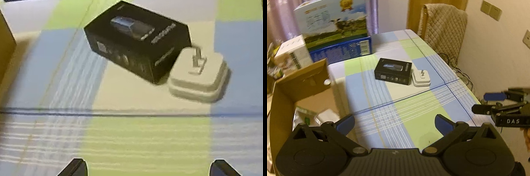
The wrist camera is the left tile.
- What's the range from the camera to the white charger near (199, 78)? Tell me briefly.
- That's 386 millimetres.
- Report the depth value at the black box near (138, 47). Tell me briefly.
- 414 millimetres, roughly.
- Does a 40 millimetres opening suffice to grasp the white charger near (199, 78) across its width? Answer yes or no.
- no
